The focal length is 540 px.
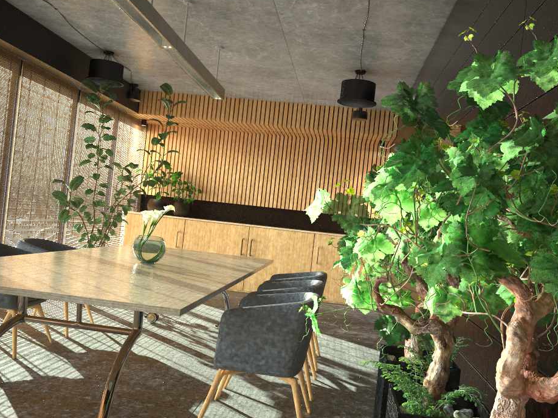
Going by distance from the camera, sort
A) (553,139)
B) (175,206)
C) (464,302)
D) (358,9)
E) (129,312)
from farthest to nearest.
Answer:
(175,206)
(129,312)
(358,9)
(464,302)
(553,139)

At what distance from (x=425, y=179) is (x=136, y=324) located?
2802 mm

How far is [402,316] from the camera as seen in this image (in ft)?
5.99

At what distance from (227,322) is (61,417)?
4.14 feet

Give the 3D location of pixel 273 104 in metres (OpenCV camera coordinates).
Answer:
(-0.10, -1.84, 9.53)

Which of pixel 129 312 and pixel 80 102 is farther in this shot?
pixel 80 102

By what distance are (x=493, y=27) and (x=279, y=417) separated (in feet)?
9.87

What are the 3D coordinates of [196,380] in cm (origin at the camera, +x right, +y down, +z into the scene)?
(-70, 147, 460)

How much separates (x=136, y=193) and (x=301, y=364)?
551 centimetres

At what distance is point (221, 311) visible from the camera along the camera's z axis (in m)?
7.87

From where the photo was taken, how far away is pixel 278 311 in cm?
353

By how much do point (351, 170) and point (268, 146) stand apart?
66.8 inches

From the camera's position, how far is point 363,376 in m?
5.26

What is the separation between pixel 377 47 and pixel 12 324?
461 cm

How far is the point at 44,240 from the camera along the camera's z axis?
616cm

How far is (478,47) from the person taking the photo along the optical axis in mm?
3616

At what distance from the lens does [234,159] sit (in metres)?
10.7

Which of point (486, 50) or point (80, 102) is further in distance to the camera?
point (80, 102)

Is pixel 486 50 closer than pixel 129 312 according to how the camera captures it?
Yes

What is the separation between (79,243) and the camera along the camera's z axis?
8.63m

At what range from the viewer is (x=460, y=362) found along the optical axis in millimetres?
3169

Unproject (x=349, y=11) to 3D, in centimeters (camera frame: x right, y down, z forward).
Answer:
(68, -189, 518)

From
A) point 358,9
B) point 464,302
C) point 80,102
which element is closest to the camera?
point 464,302
